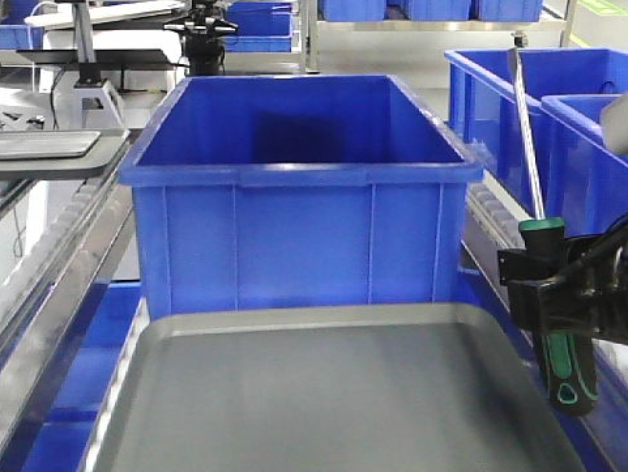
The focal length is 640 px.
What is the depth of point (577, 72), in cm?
133.2
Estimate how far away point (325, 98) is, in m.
1.063
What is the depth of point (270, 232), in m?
0.644
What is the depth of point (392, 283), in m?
0.665
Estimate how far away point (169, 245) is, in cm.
63.9
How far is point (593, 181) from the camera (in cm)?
73.8
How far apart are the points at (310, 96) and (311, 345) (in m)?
0.516
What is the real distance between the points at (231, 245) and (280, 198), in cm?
6.8
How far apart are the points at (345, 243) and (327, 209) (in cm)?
4.2
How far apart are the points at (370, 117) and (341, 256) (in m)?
0.452
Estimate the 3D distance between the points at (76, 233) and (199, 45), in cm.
71.0
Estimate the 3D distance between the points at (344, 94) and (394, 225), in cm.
44.6
